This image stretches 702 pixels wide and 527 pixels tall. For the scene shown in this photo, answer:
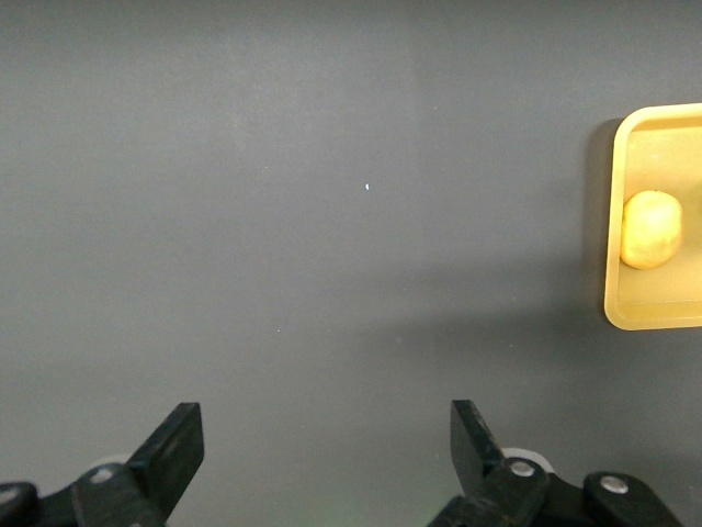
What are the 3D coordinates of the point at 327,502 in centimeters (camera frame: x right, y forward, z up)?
(-4.0, 62.0, -34.3)

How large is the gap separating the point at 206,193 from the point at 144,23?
202mm

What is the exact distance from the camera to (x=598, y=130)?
19.66 inches

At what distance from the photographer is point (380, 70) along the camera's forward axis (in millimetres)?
490

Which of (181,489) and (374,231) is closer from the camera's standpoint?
(181,489)

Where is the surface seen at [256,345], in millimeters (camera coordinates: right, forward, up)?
(-132, 569, -103)

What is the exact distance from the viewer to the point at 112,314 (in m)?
0.56

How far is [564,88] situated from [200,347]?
0.56 m

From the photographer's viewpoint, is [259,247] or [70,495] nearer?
[70,495]

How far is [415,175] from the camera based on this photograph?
1.692ft

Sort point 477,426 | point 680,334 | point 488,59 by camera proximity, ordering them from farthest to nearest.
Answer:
point 680,334, point 488,59, point 477,426

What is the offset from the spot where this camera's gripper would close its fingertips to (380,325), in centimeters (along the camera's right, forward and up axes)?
(4.4, 39.4, -1.3)

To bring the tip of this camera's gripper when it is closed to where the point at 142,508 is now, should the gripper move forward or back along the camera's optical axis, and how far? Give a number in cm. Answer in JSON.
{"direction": "back", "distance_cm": 7.9}

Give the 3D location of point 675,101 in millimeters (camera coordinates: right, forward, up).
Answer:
(373, 491, 194)

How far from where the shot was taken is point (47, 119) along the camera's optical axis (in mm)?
510

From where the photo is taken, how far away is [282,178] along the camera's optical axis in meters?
0.52

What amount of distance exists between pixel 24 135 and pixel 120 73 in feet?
0.47

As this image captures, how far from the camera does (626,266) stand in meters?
0.53

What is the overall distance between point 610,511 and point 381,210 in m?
0.45

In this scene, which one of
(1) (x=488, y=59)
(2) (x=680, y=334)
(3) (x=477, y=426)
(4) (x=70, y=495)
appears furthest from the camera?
(2) (x=680, y=334)

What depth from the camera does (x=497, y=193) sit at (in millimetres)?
518

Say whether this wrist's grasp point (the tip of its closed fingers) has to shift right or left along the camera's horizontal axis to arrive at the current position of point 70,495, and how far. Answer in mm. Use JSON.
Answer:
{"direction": "left", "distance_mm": 58}

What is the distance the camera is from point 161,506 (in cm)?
12.2

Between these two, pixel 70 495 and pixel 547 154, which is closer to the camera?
pixel 70 495

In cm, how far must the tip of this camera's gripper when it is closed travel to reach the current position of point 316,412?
44.8

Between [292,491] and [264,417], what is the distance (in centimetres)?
12.4

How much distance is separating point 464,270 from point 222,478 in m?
0.46
